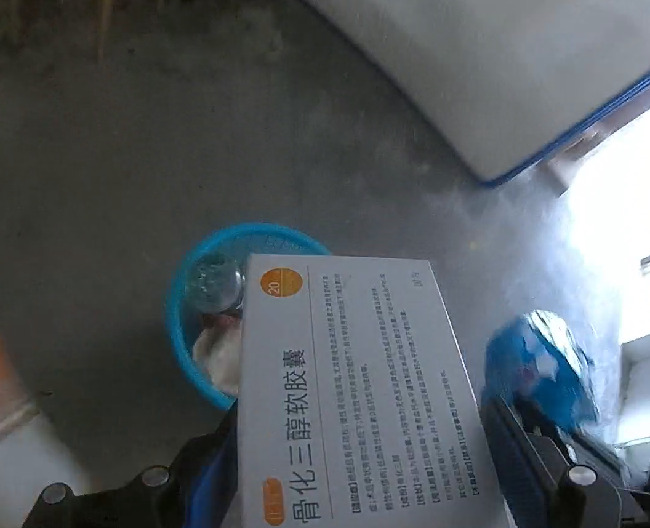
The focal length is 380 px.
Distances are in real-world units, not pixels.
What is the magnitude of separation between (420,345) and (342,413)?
35mm

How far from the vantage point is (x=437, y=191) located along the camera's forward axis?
1.031 meters

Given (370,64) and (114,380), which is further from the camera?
(370,64)

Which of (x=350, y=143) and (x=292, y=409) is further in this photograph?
(x=350, y=143)

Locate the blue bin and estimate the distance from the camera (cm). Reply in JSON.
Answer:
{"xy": [184, 308], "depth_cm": 42.1}

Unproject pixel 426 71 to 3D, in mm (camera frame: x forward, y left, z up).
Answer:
(1082, -305, 631)

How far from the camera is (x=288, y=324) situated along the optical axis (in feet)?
0.391

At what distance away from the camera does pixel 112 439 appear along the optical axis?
464mm

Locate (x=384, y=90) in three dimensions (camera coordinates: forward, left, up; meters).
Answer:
(1.153, -0.180, 0.578)

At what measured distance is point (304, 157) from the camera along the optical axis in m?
0.864

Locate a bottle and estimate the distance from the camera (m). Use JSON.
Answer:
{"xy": [212, 285], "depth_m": 0.394}

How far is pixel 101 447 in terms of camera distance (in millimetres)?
450

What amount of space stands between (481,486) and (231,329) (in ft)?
1.152

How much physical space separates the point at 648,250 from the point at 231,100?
8.678 feet

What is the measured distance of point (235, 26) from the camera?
3.267 feet

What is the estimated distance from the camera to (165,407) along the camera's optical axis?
0.521m

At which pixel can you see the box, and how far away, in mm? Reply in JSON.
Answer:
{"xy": [362, 408], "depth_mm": 99}

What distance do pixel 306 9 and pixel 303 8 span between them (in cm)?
1.0

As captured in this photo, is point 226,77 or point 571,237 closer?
point 226,77

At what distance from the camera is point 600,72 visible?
736 mm
